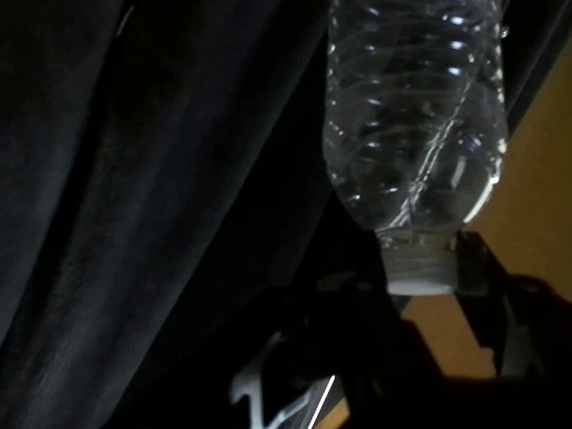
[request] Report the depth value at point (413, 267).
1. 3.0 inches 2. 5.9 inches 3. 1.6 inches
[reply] 2
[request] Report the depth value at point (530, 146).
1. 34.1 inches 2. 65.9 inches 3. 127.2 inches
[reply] 1
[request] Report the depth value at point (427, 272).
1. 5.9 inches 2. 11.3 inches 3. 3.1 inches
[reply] 1
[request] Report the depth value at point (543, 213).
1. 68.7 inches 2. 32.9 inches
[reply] 2
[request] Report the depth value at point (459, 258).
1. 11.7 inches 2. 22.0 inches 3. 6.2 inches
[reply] 3
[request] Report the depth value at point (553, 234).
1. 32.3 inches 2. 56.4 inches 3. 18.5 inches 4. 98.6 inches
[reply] 1
